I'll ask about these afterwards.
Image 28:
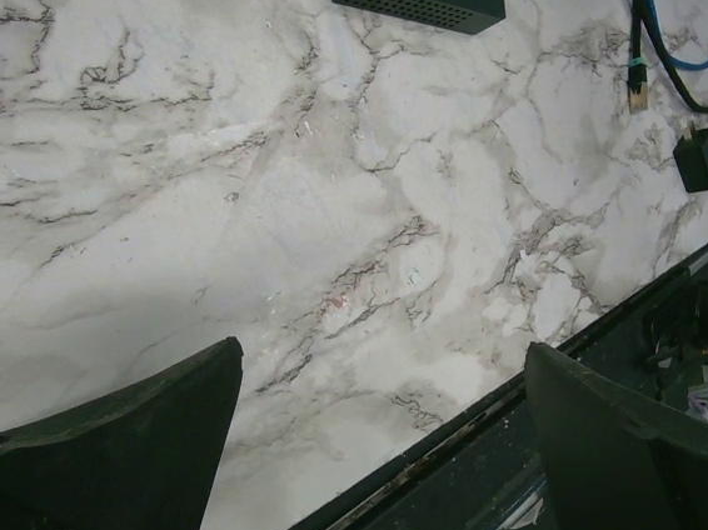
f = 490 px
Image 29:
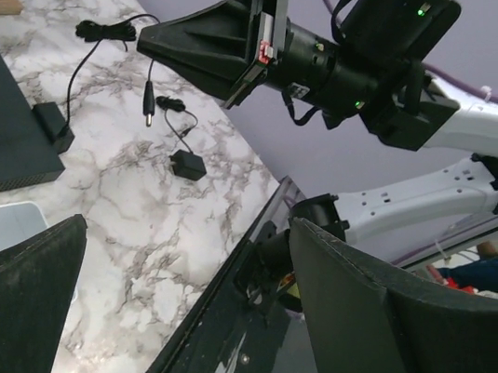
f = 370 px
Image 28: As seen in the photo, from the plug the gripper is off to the left.
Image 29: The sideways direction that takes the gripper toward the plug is left.
